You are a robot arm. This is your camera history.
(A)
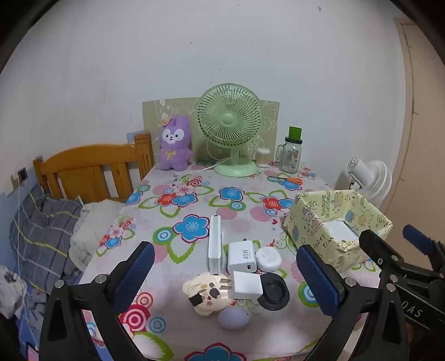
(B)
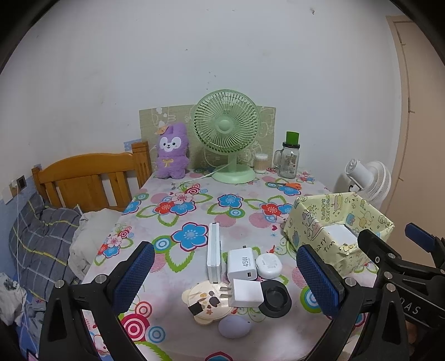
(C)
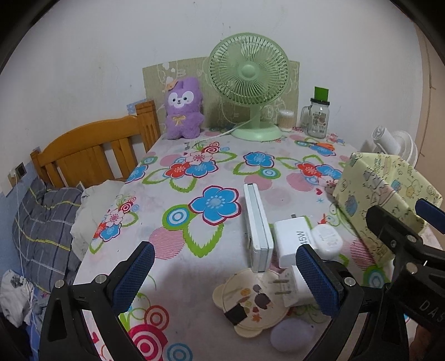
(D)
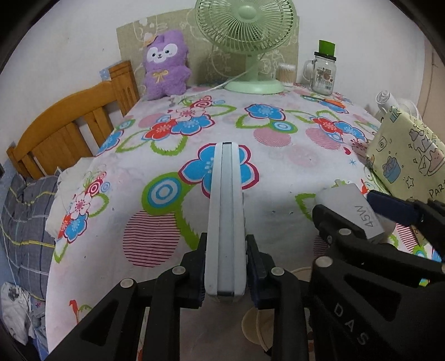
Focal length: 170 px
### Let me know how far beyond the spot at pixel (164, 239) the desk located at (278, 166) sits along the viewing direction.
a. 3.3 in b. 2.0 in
b

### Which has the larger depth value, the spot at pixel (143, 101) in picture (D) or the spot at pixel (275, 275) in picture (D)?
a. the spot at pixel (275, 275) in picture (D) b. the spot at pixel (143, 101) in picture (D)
b

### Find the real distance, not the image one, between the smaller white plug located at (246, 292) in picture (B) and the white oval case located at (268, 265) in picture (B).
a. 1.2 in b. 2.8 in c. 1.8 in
b

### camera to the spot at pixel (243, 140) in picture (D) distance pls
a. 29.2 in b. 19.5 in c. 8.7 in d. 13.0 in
c

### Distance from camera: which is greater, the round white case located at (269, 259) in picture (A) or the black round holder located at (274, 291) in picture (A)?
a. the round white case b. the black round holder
a

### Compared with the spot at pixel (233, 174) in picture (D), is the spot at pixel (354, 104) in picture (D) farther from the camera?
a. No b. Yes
b

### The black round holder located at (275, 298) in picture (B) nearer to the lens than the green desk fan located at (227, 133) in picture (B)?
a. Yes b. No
a

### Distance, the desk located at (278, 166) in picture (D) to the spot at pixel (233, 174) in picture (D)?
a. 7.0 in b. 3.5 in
b

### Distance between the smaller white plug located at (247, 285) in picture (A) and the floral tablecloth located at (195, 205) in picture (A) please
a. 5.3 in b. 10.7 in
b

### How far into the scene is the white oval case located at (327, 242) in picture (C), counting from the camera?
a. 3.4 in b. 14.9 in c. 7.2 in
c

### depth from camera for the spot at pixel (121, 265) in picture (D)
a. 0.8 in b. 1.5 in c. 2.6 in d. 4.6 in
d

